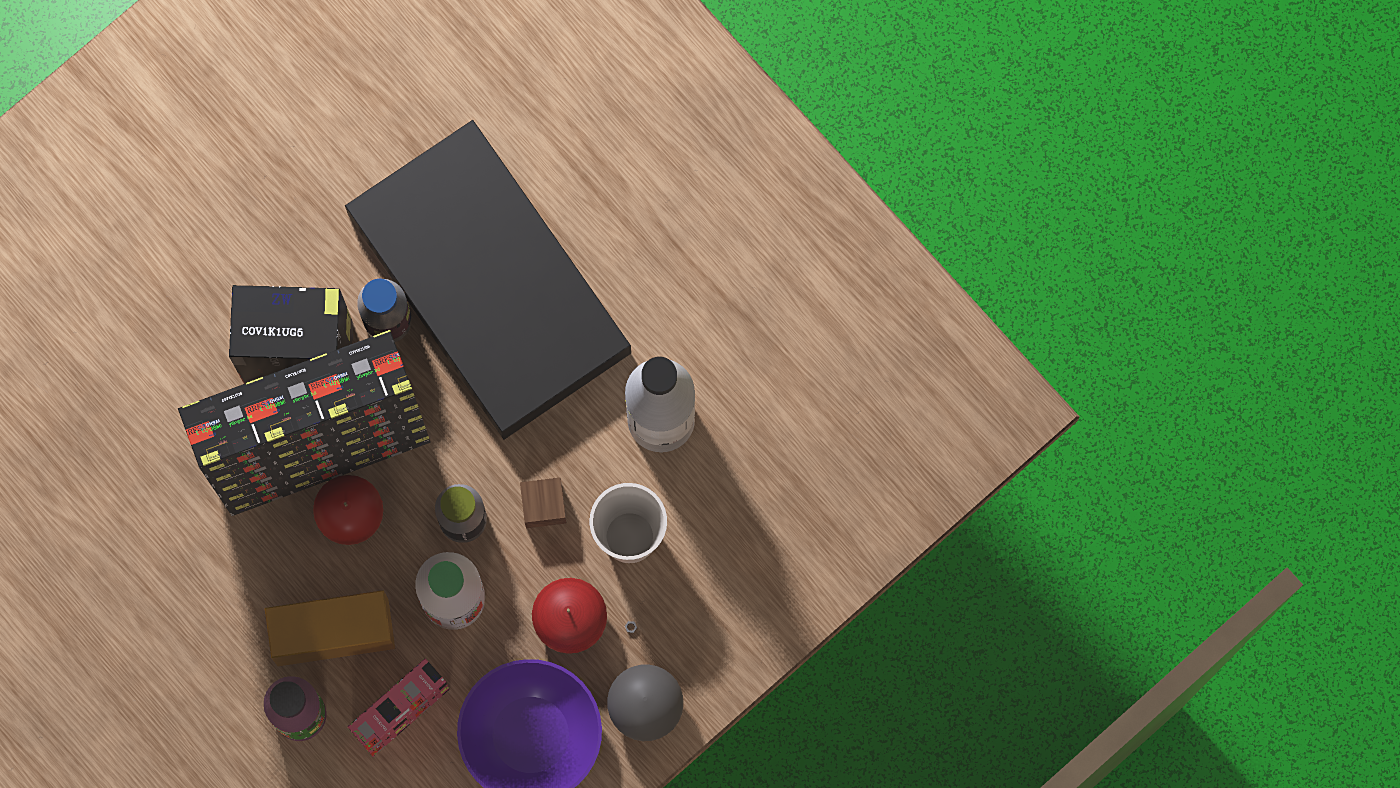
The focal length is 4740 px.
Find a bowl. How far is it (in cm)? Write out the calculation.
Position in the image: (529, 727)
Endpoints: (458, 723), (600, 723)
Size in the image = 600 - 458 = 142 px
True size ≈ 12.4 cm
Distance = focal length · true size / size in the image = 4740 · 12.4 / 142 = 413.9 cm
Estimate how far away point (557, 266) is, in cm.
418.0
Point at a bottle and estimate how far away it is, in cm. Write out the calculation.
Position in the image: (295, 708)
Endpoints: (276, 728), (314, 689)
Size in the image = √((314 - 276)² + (728 - 689)²) = 54 px
True size ≈ 4.7 cm
Distance = focal length · true size / size in the image = 4740 · 4.7 / 54 = 412.6 cm
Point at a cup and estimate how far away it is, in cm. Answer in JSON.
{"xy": [628, 522], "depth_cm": 418.1}
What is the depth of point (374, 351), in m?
3.92
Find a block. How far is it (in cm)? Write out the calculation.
Position in the image: (329, 628)
Endpoints: (268, 637), (390, 619)
Size in the image = √((390 - 268)² + (637 - 619)²) = 123 px
True size ≈ 10.7 cm
Distance = focal length · true size / size in the image = 4740 · 10.7 / 123 = 412.3 cm
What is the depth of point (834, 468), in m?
4.19
